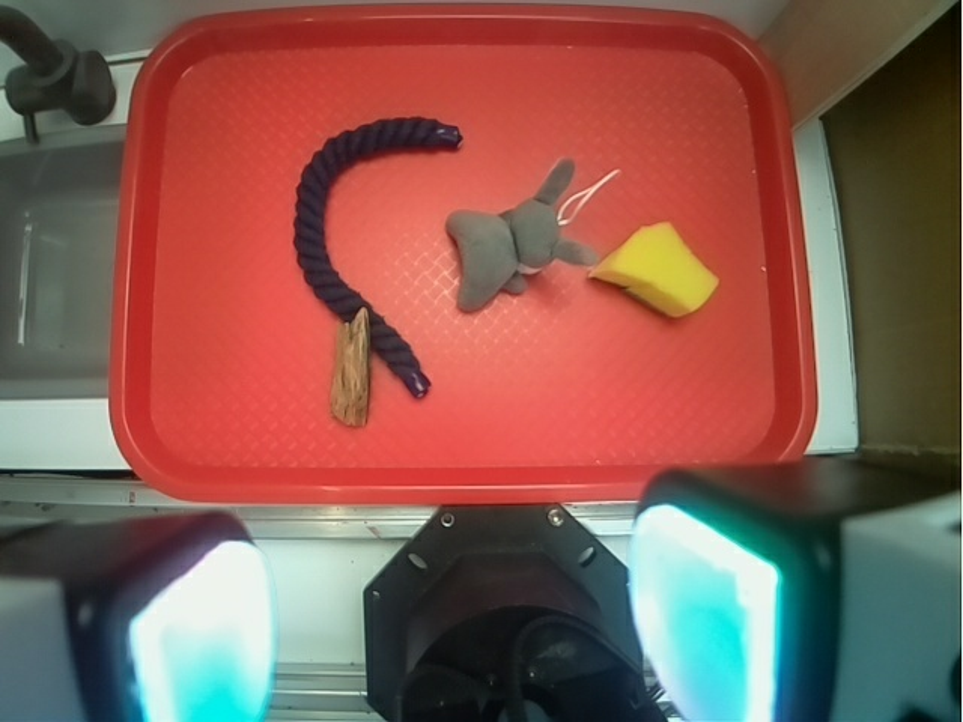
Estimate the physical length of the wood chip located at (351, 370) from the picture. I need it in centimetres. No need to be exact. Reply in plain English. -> Physically, the wood chip located at (351, 370) is about 6 centimetres in length.
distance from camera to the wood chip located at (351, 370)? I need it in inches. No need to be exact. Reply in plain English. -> The range from the camera to the wood chip located at (351, 370) is 11 inches.
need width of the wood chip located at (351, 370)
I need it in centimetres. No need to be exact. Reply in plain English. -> A grasp on the wood chip located at (351, 370) requires a jaw opening of about 2 centimetres.
